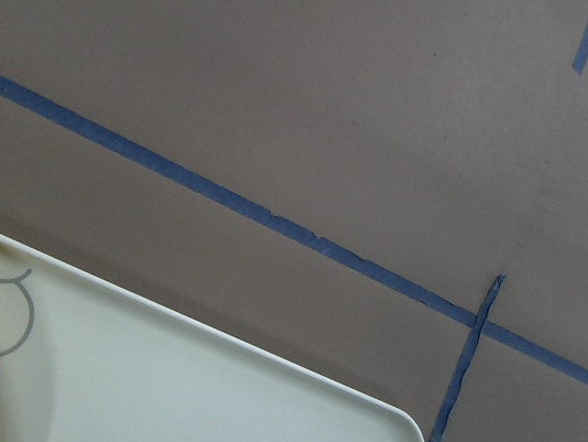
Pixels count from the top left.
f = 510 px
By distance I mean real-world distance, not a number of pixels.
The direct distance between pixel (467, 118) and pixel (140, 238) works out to 9.2 inches.
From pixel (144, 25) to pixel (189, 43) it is 1.1 inches.
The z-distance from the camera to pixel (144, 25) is 11.6 inches.
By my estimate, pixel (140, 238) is 11.5 inches from the camera.
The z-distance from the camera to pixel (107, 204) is 11.3 inches.
